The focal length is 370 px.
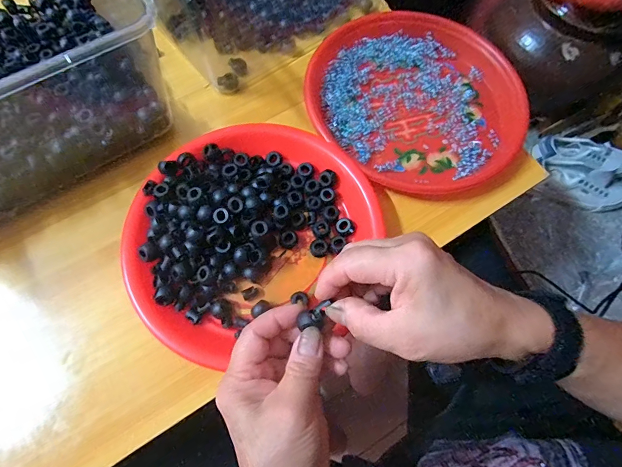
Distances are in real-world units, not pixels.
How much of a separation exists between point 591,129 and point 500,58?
758mm

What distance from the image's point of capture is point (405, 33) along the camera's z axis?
18.11 inches

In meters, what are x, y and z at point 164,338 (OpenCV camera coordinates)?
(-0.121, 0.087, 0.307)

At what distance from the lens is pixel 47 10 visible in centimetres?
43.1

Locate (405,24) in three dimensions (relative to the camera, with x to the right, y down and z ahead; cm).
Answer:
(11.6, -25.7, 45.7)

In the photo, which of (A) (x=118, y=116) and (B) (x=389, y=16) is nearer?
(A) (x=118, y=116)

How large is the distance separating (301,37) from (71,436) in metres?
0.47

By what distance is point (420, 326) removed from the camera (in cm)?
20.6

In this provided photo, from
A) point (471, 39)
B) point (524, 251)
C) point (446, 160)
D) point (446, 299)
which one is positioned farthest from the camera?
point (524, 251)

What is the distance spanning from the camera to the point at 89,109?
0.36 metres

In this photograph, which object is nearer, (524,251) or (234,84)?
(234,84)

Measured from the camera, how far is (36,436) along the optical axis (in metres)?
0.30

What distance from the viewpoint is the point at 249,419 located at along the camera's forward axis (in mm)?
220

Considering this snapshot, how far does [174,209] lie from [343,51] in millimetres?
271

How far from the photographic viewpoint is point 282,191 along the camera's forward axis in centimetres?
36.7

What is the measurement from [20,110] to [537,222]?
962 mm

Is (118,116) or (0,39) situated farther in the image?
(0,39)

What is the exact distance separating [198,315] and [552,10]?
883 mm

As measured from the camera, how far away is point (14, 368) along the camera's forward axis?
13.64 inches

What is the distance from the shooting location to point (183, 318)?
32.1cm

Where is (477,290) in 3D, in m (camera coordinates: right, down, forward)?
(0.094, 0.032, 0.209)

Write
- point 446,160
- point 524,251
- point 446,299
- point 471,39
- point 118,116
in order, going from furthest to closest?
point 524,251, point 471,39, point 446,160, point 118,116, point 446,299

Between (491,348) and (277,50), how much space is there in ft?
1.30
